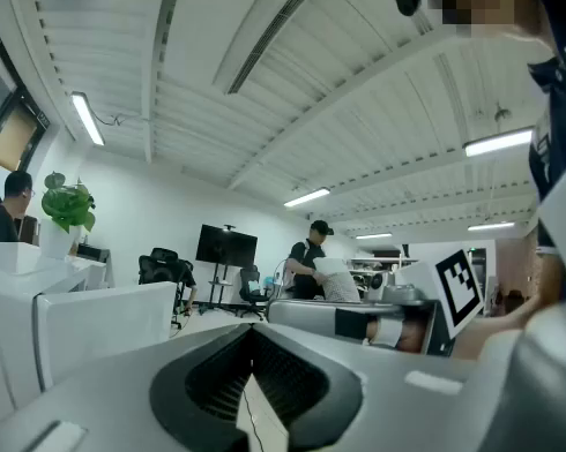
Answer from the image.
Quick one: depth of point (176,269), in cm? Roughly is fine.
161
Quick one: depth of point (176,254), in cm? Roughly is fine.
159
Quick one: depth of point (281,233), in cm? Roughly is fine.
442
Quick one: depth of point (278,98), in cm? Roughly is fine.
180
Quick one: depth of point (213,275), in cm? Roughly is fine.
324
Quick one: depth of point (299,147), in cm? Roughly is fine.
257
